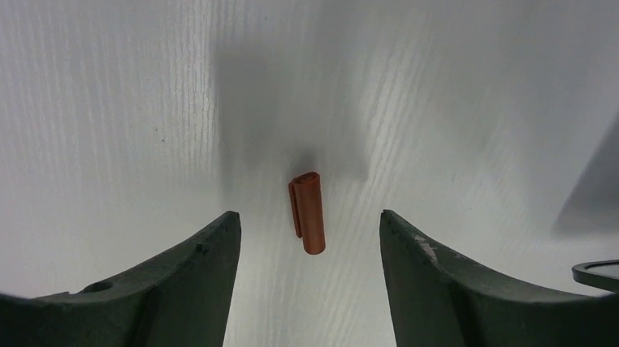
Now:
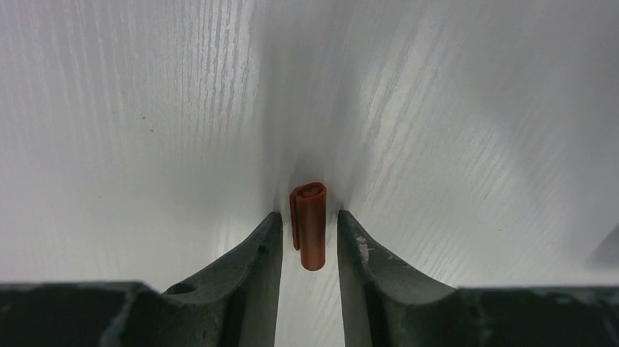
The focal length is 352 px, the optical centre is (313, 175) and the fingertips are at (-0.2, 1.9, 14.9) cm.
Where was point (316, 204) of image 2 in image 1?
[311, 190]
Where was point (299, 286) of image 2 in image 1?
[300, 270]
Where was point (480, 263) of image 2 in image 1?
[461, 239]
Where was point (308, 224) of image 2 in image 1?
[306, 211]
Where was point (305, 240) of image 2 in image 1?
[305, 226]
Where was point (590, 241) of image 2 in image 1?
[549, 213]
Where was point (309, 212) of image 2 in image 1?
[306, 198]
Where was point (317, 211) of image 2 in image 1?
[313, 196]
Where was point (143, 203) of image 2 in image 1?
[155, 207]
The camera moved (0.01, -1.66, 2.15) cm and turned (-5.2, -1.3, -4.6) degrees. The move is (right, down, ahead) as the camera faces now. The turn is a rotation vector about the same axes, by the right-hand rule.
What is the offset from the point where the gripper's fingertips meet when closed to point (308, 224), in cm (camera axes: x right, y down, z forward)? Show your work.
Same point in image 1: (306, 211)
Lens distortion: small
Without the rotation = (306, 211) rotated by (5.2, 1.3, 4.6) degrees = (312, 179)
Parallax in y = 179 - 224 = -45 px
Pixels from centre = 179 - 175 = 4 px
Depth = (focal length × move down - pixels from centre × move ahead) / parallax = (352 × (-1.66) - 4 × 2.15) / (-45) = (-584.32 - 8.6) / (-45) = -592.92 / (-45) = 13.2 cm
Right of the camera = (x - centre x) × depth / focal length = (308 - 313) × 13.2 / 352 = -0.2 cm
Down from the camera = (y - centre y) × depth / focal length = (224 - 175) × 13.2 / 352 = 1.8 cm
From the fingertips = (right, down, depth) - fingertips = (-0.2, 1.8, 13.2) - (-0.2, 1.9, 14.9) = (0.0, -0.1, -1.7) cm
If I closed now, would that point be between the fingertips? maybe
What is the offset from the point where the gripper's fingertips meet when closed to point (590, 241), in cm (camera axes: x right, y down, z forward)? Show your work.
Same point in image 1: (549, 213)
Lens distortion: small
Without the rotation = (549, 213) rotated by (5.2, 1.3, 4.6) degrees = (556, 201)
Parallax in y = 201 - 241 = -40 px
Pixels from centre = 201 - 175 = 26 px
Depth = (focal length × move down - pixels from centre × move ahead) / parallax = (352 × (-1.66) - 26 × 2.15) / (-40) = (-584.32 - 55.9) / (-40) = -640.22 / (-40) = 16.0 cm
Right of the camera = (x - centre x) × depth / focal length = (590 - 313) × 16.0 / 352 = 12.6 cm
Down from the camera = (y - centre y) × depth / focal length = (241 - 175) × 16.0 / 352 = 3.0 cm
From the fingertips = (right, down, depth) - fingertips = (12.6, 3.0, 16.0) - (-0.2, 1.9, 14.9) = (12.8, 1.1, 1.1) cm
If I closed now, would that point be between the fingertips? no
